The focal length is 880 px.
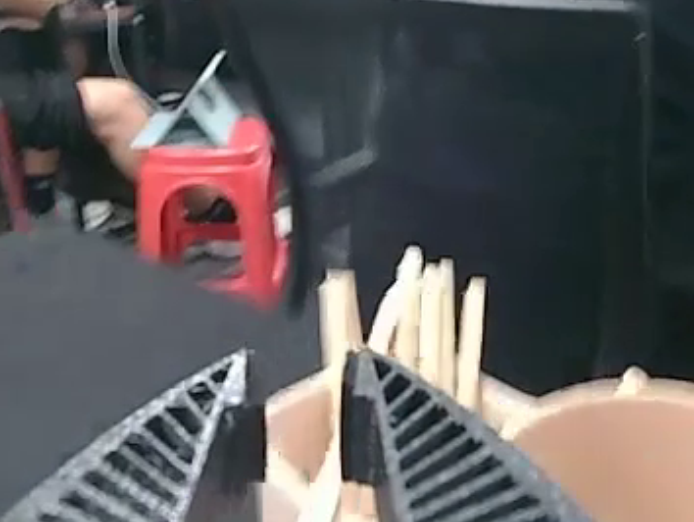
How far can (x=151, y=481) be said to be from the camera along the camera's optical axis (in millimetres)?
101

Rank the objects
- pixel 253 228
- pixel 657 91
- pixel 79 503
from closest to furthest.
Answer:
pixel 79 503, pixel 657 91, pixel 253 228

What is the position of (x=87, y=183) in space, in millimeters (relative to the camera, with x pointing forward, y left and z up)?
(2204, 646, 193)

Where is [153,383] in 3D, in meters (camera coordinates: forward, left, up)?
(0.540, 0.117, -0.074)

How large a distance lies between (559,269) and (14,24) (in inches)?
67.49

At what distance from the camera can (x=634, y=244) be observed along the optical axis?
0.685 meters

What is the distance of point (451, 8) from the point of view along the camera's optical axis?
2.074ft

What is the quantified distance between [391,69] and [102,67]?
1637 mm

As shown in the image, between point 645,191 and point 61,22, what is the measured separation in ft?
5.812

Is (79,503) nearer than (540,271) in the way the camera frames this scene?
Yes

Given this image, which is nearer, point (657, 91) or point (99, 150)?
point (657, 91)

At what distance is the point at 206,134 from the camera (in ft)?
6.106

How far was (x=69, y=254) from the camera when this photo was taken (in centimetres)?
68.9

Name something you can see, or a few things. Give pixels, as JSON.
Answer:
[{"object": "red stool", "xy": [214, 203]}]

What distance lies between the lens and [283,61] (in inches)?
33.31

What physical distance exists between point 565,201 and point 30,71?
5.560 ft

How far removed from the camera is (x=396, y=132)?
2.489 feet

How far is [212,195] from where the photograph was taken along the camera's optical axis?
1.962 m
